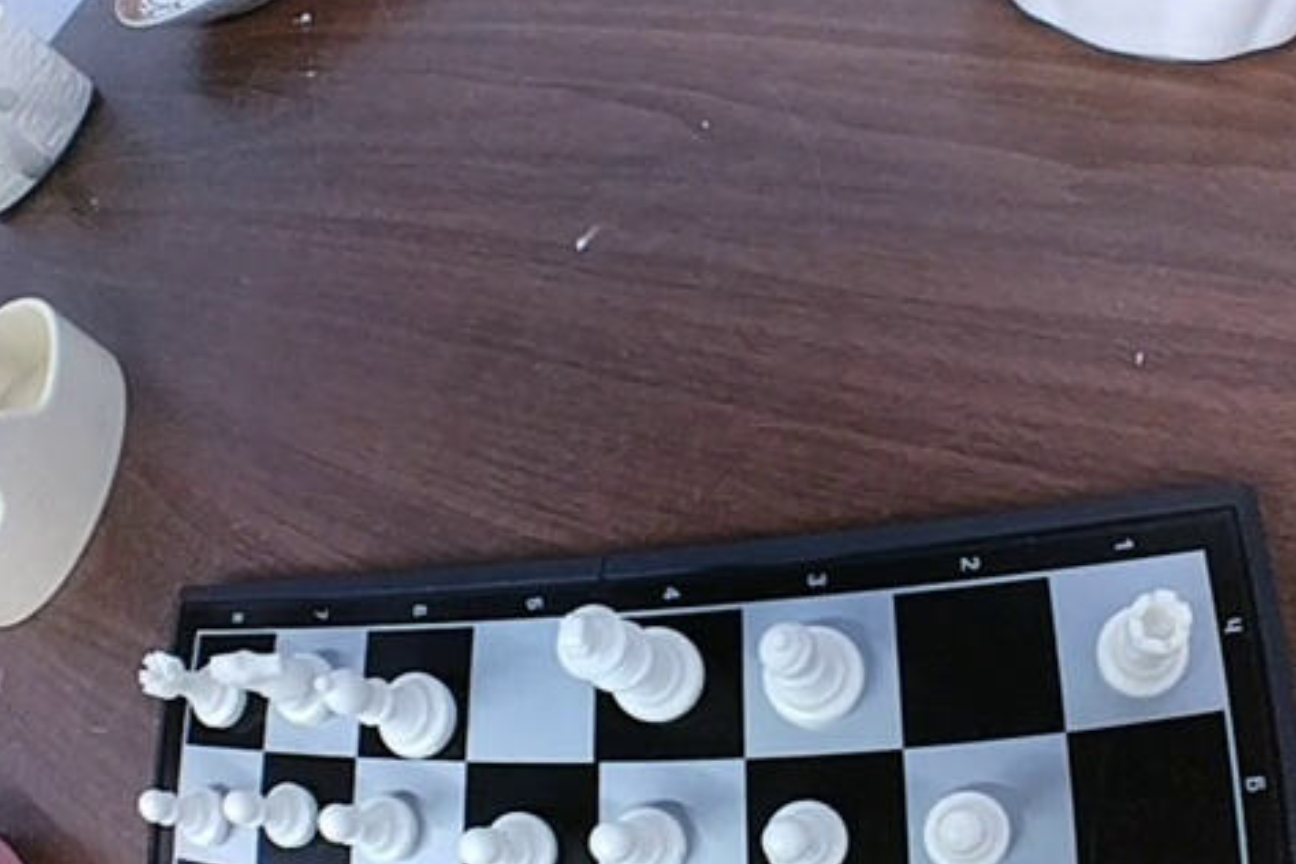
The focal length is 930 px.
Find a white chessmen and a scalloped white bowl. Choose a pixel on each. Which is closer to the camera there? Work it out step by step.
White chessmen: pixel (646, 665), depth: about 16.3 cm
Scalloped white bowl: pixel (1119, 4), depth: about 22.6 cm
Comparison: 16.3 < 22.6
Closer to the camera: white chessmen
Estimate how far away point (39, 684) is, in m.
0.25
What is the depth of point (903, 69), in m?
0.27
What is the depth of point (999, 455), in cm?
21.0
